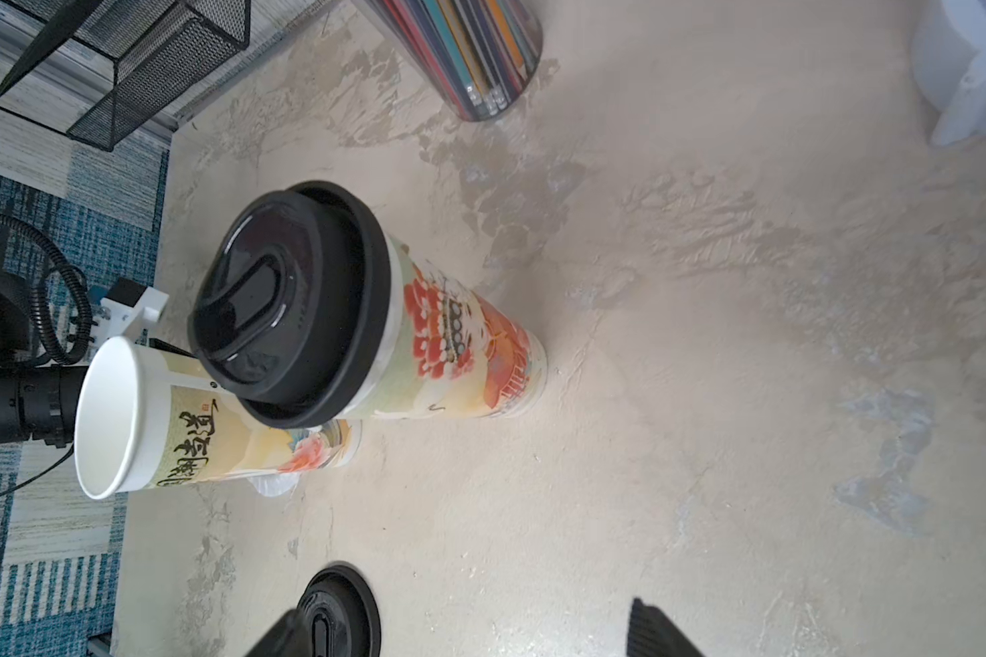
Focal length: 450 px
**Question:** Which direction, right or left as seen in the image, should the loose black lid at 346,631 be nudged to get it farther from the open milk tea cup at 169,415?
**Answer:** right

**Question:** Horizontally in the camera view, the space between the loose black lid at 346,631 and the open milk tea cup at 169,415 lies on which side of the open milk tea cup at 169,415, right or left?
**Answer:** right

